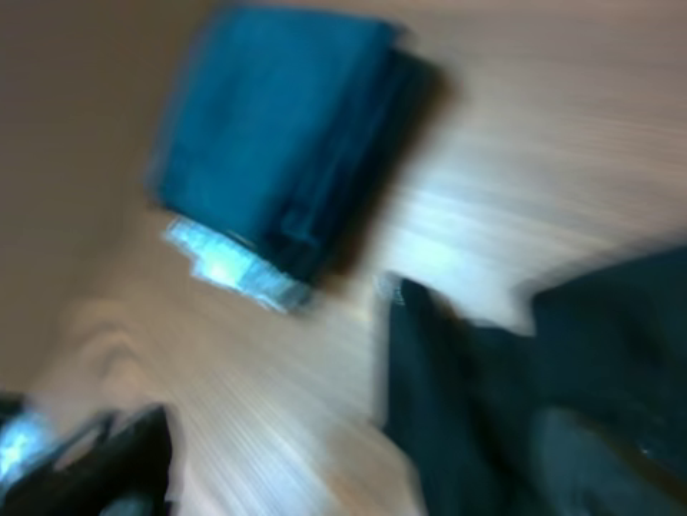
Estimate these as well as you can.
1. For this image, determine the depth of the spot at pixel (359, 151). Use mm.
441 mm
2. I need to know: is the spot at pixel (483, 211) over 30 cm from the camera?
yes
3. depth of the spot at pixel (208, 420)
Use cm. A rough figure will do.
54 cm
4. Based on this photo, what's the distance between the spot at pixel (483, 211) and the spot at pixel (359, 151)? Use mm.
129 mm
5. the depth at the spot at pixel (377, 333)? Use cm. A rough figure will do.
43 cm
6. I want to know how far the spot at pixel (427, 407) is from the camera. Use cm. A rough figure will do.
36 cm
